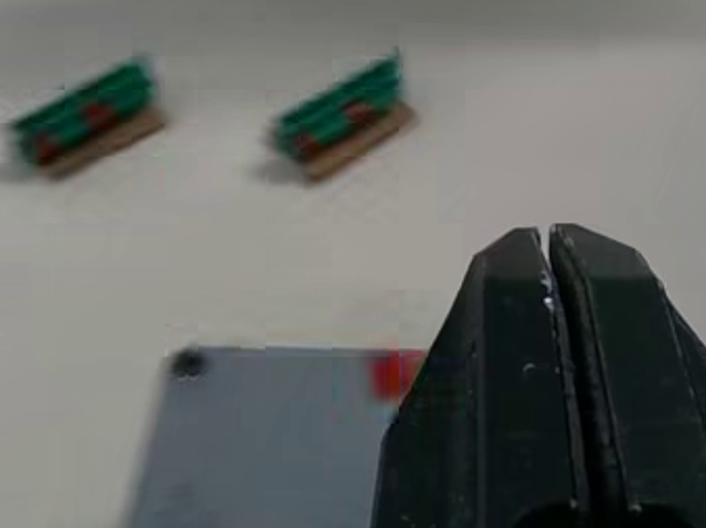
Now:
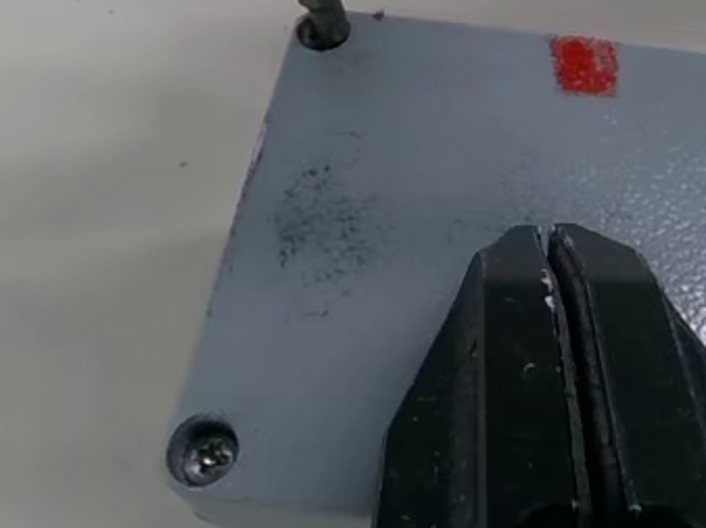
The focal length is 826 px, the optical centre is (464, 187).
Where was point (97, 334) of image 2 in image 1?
out of view
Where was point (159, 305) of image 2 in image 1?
out of view
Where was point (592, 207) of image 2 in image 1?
hidden
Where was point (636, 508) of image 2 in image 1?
on the gripper
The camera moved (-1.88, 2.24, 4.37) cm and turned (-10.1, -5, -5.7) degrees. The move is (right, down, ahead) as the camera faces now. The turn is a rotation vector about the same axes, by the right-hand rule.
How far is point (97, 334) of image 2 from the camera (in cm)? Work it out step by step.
Same point in image 1: out of view, so can't triangulate
Estimated depth ≈ 13.7 cm
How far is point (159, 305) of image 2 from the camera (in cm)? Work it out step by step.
Same point in image 1: out of view, so can't triangulate
Estimated depth ≈ 14.0 cm
